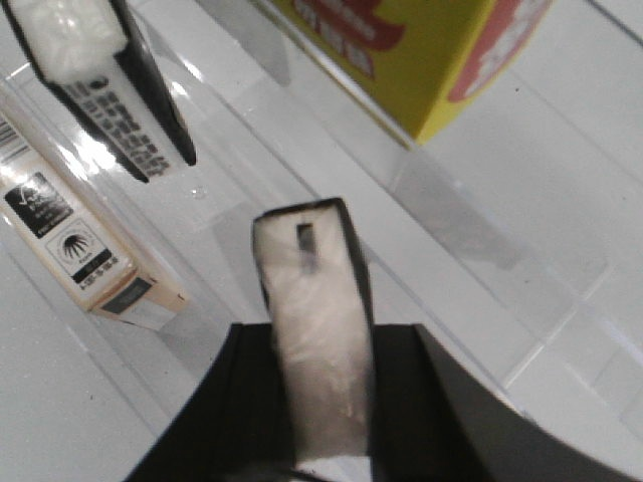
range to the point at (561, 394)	25.4 centimeters.
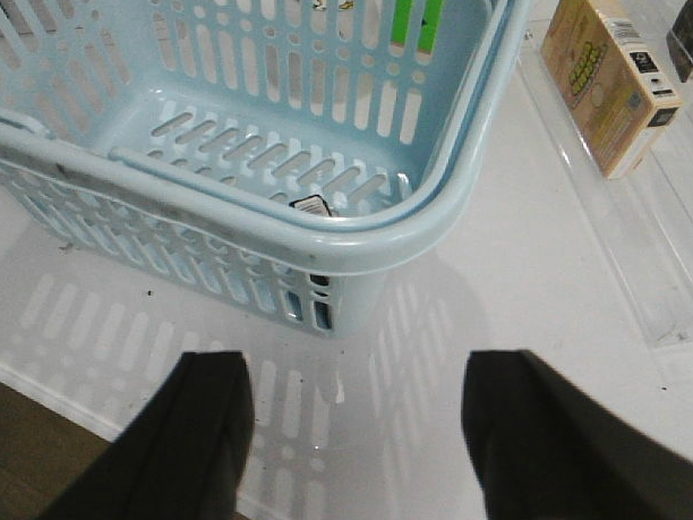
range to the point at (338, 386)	37.2 centimeters.
